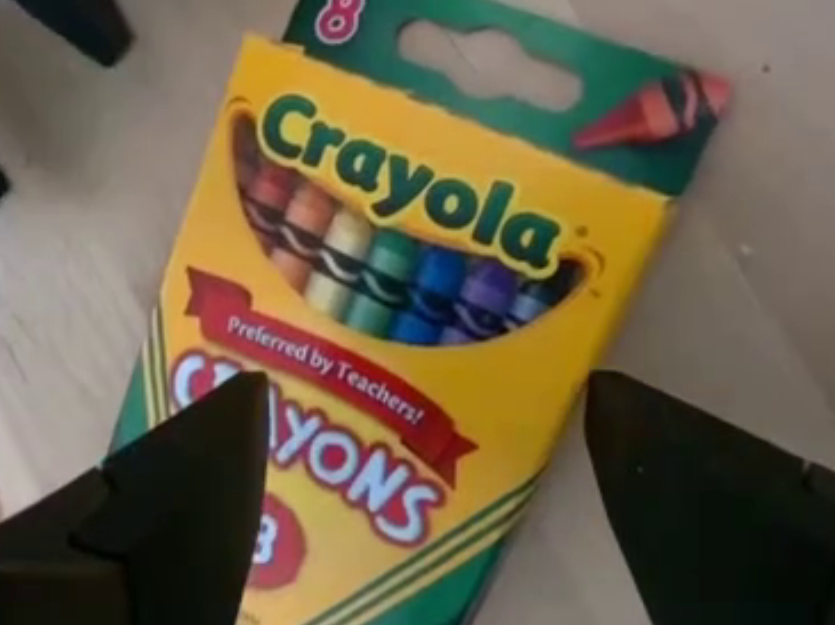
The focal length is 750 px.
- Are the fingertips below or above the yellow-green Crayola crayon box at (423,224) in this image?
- The fingertips appear below the yellow-green Crayola crayon box at (423,224) in the image.
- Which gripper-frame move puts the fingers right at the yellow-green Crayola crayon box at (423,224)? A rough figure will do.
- The yellow-green Crayola crayon box is 0 inches to the left, 1 inch up and 1 inch forward.
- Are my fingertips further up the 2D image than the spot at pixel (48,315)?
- No.
